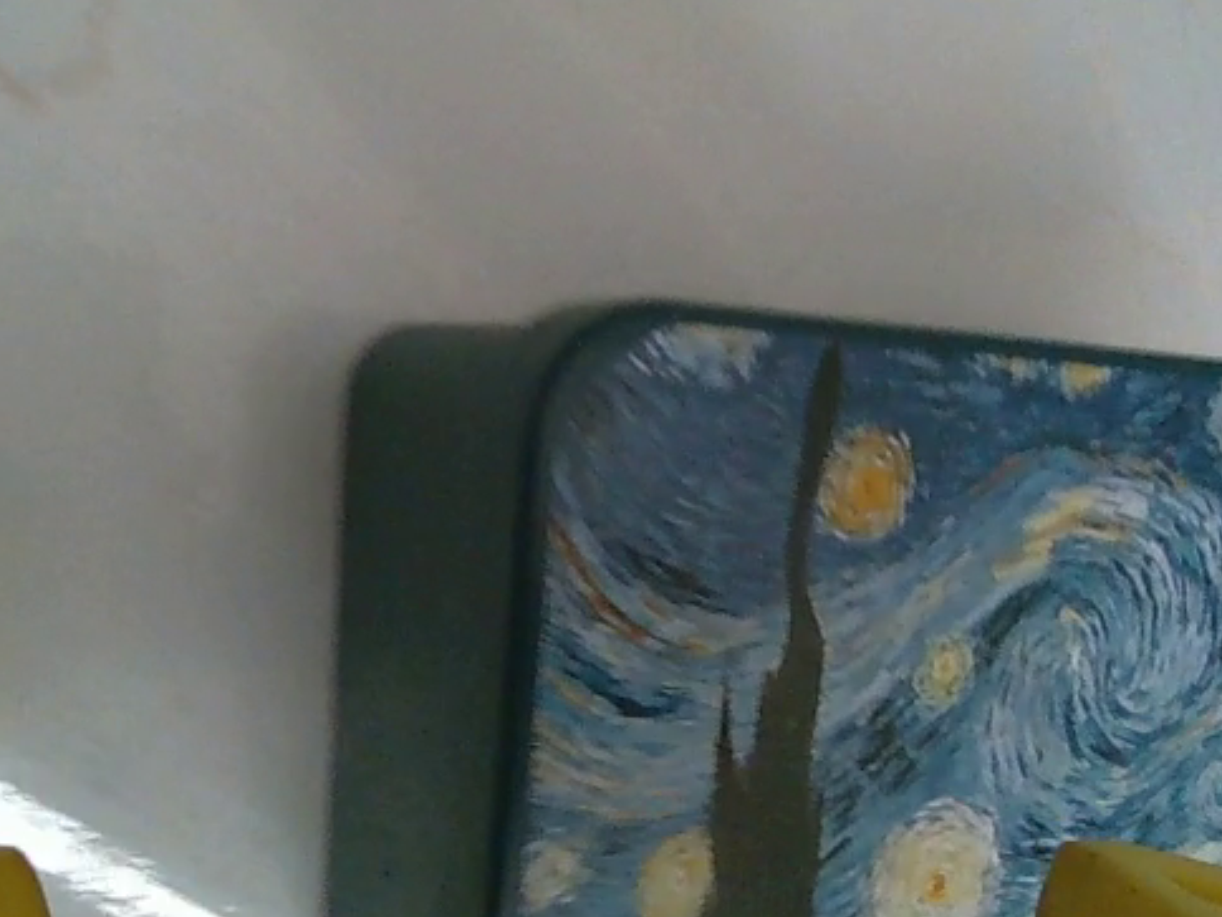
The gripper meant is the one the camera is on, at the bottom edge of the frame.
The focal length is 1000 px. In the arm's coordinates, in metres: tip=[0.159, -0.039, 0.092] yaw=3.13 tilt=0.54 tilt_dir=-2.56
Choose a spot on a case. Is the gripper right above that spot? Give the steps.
Case: at (758, 627)
Going straight down, the gripper lands at: (508, 857)
Offset right in the image ≈ 0.028 m
Offset up in the image ≈ 0.020 m
Image right, in the arm's axes = (cos(yaw), sin(yaw)) = (cos(3.13), sin(3.13)) = (-1.000, 0.012)
Image up, in the arm's axes = (-sin(yaw), cos(yaw)) = (-0.012, -1.000)
Move = offset right × image right + offset up × image up = 0.028 × (-1.000, 0.012) + 0.020 × (-0.012, -1.000) = (-0.028, -0.020) m
Target = tip + move = (0.159, -0.039) + (-0.028, -0.020) = (0.131, -0.059) m
Length of the move = √((-0.028)² + (-0.020)²) = 0.034 m
Lined up (within 0.02 m)? 0.034 ≥ 0.02, so no
